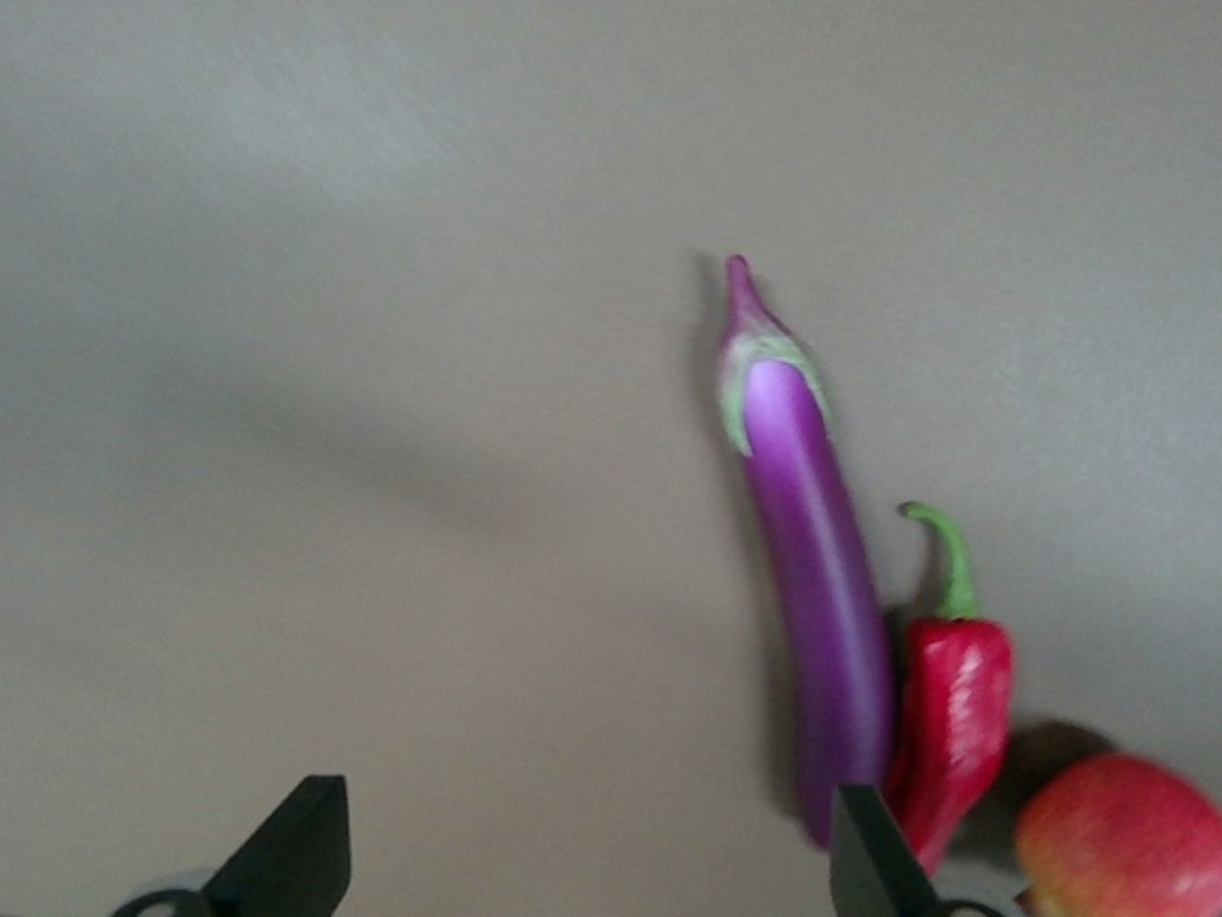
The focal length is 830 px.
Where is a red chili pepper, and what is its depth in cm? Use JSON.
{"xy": [959, 688], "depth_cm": 32.7}
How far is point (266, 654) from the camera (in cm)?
37.2
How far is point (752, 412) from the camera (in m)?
0.304
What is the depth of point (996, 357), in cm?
32.9
